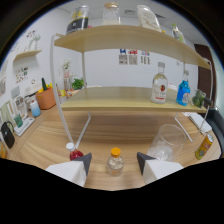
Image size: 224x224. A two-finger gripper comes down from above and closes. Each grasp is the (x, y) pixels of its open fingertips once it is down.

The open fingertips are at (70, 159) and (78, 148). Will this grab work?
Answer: Yes

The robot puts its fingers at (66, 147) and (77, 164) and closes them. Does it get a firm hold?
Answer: Yes

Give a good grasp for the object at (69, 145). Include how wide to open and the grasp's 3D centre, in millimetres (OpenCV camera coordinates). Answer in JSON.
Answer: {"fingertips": [[67, 157], [81, 150]], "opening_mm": 40, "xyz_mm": [-86, 95, 172]}

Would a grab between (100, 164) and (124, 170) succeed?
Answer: No

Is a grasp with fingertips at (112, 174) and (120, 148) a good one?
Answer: Yes

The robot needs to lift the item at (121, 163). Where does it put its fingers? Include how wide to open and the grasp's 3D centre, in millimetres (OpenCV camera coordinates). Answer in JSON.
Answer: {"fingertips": [[98, 160], [131, 164]], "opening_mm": 71, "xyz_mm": [5, 103, 157]}

